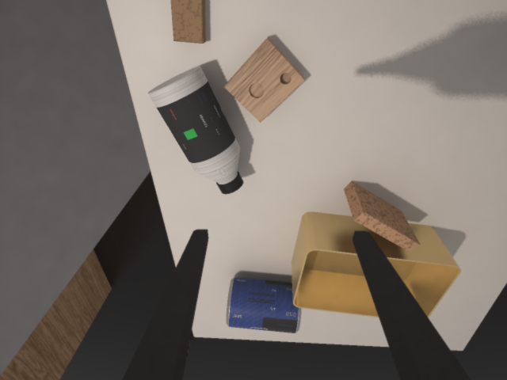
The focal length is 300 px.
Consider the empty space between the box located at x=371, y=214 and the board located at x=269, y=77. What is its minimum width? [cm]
14
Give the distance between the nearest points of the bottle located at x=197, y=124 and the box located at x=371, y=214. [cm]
13
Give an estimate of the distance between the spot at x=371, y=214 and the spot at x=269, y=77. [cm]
18
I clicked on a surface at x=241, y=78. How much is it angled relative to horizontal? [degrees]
0
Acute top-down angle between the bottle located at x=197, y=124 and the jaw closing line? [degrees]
67
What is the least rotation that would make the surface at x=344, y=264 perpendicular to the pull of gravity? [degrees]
0
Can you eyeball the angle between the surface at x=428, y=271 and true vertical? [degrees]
0
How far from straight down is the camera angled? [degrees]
34
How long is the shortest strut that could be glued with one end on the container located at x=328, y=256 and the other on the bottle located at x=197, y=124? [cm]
10
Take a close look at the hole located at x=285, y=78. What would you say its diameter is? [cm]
1
